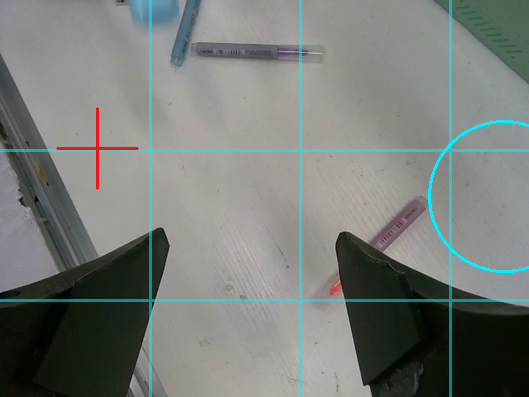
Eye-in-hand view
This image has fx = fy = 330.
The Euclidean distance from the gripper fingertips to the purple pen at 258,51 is 200 mm.
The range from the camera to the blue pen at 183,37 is 296 mm.
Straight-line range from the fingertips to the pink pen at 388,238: 146 mm.
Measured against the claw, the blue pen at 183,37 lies left.
